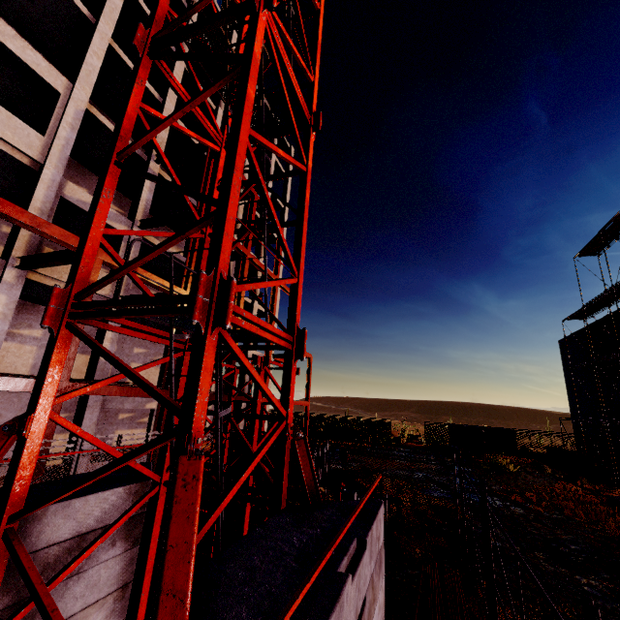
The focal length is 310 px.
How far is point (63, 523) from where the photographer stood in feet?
13.9

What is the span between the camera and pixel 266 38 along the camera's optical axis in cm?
506

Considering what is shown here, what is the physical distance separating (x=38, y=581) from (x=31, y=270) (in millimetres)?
11841

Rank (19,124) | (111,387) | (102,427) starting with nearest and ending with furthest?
1. (111,387)
2. (19,124)
3. (102,427)

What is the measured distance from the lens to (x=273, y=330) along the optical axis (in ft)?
15.7

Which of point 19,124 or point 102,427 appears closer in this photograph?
point 19,124

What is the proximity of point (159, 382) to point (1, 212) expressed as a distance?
11.3 m

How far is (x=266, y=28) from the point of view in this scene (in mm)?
4973

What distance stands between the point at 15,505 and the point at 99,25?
19.2m

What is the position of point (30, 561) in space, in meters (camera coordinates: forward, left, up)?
(3.27, 2.95, -2.65)

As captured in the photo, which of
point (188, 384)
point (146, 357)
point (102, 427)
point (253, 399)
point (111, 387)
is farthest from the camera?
point (146, 357)

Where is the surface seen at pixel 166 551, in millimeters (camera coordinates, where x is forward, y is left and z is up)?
(2301, 1068, -1794)

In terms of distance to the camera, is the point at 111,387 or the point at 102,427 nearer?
the point at 111,387

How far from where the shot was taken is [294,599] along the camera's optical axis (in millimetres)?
1808

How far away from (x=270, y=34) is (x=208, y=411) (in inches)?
259

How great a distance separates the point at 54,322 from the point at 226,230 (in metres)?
2.62

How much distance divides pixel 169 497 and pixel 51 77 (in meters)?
16.8

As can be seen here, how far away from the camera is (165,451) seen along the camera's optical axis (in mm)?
5641

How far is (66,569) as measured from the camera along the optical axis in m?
4.05

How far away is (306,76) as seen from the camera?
6957 millimetres

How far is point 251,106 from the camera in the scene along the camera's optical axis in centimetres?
430

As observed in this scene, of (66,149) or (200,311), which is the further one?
(66,149)

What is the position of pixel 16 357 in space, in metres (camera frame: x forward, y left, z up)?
(13.98, 13.22, -2.16)
